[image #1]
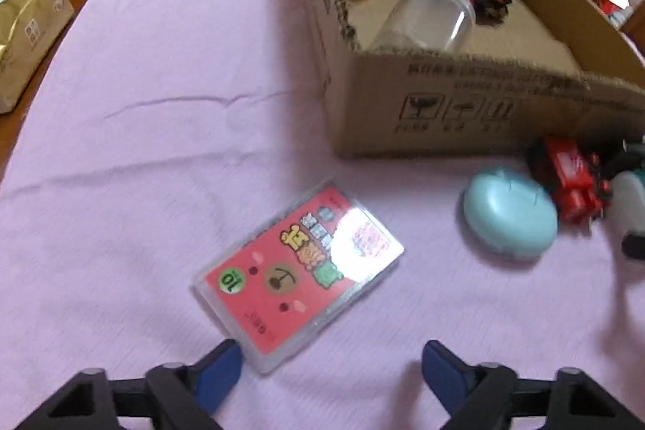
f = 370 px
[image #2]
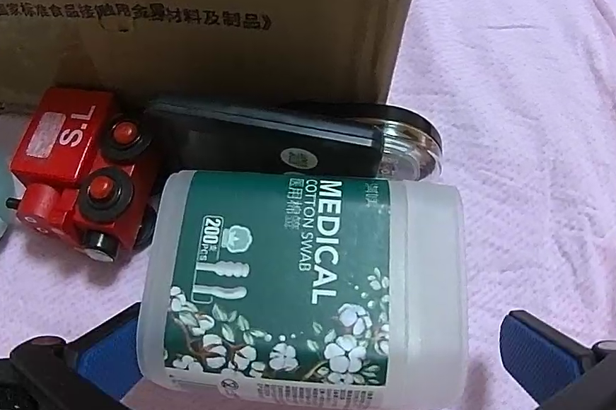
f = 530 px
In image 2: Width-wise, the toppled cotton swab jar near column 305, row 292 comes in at 0.080 meters.
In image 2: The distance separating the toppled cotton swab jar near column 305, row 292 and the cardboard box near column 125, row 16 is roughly 0.093 meters.
